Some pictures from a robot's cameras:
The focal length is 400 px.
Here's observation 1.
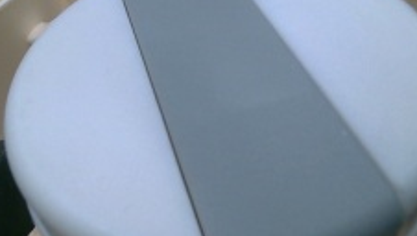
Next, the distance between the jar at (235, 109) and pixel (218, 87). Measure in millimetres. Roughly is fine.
Approx. 5 millimetres.
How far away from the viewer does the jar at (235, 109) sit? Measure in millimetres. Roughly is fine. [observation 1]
Approx. 61 millimetres.
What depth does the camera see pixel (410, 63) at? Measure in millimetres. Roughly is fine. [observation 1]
Approx. 66 millimetres.
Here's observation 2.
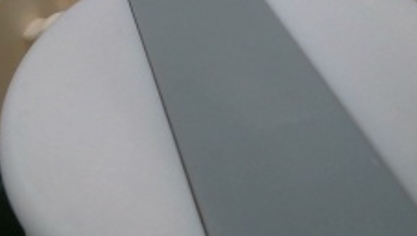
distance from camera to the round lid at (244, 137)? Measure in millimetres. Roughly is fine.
Approx. 63 millimetres.
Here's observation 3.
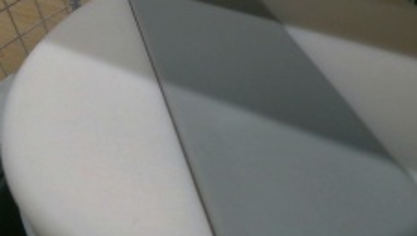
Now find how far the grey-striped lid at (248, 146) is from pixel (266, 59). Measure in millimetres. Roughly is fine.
Approx. 19 millimetres.
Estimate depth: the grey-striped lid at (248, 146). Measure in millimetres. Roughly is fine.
Approx. 59 millimetres.
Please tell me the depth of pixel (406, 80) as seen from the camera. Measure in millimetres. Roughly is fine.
Approx. 66 millimetres.
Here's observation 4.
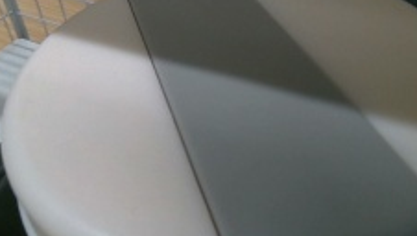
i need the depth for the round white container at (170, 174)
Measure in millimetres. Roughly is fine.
Approx. 55 millimetres.
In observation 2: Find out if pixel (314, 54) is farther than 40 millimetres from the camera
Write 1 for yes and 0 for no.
1
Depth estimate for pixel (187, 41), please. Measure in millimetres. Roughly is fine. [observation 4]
Approx. 74 millimetres.
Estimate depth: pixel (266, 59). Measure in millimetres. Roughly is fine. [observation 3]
Approx. 70 millimetres.
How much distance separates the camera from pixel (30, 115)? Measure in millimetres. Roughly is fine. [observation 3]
Approx. 64 millimetres.
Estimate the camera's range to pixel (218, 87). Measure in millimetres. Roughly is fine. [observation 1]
Approx. 64 millimetres.
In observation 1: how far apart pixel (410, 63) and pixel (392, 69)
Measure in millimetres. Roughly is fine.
Approx. 3 millimetres.
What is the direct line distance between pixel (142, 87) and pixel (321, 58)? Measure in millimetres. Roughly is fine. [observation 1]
Approx. 30 millimetres.
